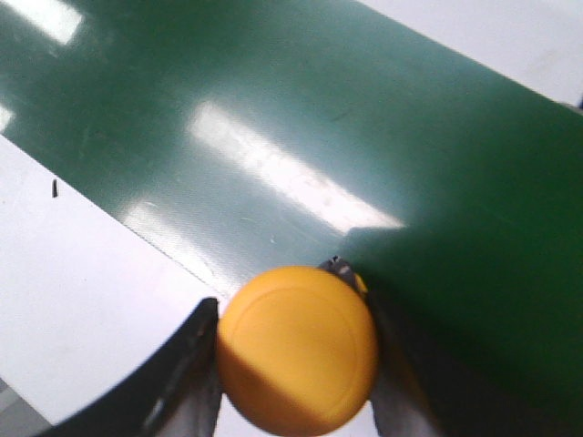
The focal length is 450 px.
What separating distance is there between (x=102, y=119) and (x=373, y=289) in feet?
0.52

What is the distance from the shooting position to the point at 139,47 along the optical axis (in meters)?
0.23

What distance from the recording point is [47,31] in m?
0.24

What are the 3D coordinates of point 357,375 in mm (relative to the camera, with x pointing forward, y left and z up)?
(93, -14, -35)

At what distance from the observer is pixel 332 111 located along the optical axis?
206 mm

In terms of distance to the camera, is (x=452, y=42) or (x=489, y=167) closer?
(x=489, y=167)

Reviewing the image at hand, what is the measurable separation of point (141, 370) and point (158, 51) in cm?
18.7

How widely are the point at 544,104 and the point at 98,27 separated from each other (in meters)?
0.22

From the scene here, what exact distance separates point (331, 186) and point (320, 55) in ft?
0.20

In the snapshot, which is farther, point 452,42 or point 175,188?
point 452,42

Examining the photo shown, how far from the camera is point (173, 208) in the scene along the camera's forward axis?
0.722 ft

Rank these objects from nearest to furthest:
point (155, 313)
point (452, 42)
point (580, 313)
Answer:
point (580, 313)
point (452, 42)
point (155, 313)

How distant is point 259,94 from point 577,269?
155mm

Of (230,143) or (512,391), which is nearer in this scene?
(512,391)

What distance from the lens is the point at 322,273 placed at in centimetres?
10.2

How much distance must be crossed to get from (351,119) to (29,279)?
0.835 ft

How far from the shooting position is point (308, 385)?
9.4cm

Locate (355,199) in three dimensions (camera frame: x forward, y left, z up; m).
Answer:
(0.201, -0.030, 0.004)

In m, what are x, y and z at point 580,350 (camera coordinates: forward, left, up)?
(0.178, -0.115, -0.056)

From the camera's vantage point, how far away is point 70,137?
23.6cm

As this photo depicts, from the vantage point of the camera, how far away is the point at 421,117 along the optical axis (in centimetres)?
19.7

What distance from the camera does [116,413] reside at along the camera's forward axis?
6.7 cm

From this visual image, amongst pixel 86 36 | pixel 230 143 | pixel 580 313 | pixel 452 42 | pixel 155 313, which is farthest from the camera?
pixel 155 313
